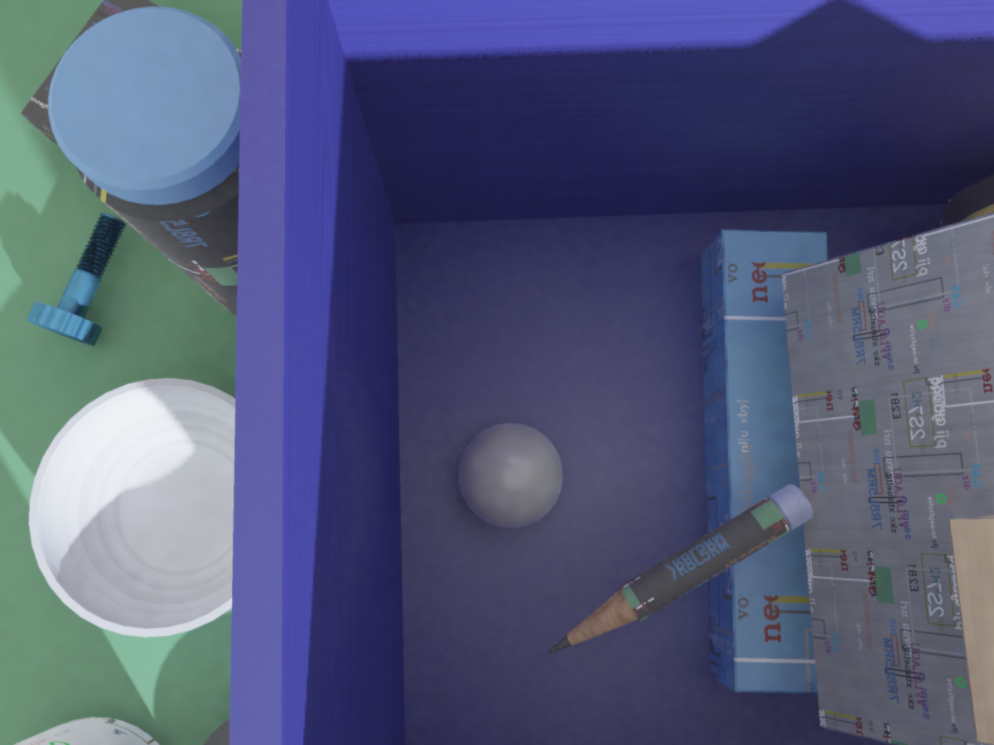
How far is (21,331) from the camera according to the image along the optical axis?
393 mm

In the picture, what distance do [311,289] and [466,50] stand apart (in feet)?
0.35

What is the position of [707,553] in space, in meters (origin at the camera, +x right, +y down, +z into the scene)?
(0.073, 0.062, 0.299)

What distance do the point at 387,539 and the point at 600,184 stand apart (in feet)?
0.56

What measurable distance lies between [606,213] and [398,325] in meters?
0.11

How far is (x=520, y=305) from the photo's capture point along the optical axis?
394 mm

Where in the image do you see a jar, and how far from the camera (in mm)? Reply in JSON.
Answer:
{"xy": [159, 134], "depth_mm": 247}

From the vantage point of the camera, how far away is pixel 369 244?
1.001ft

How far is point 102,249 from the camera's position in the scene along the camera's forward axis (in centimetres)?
38.3

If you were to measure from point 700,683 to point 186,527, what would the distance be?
22.7 cm

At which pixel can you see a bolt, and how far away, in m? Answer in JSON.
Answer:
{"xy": [82, 286], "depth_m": 0.377}

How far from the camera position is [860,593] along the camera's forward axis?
0.29 metres

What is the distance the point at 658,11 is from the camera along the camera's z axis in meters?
0.25

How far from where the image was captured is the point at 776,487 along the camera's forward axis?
1.117 feet

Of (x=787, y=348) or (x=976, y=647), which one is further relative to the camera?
(x=787, y=348)

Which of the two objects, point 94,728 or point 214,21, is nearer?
point 94,728

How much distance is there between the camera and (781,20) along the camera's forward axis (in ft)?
0.83

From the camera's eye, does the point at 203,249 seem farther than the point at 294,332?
Yes

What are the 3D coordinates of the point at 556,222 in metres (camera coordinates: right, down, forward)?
(0.027, -0.069, 0.402)
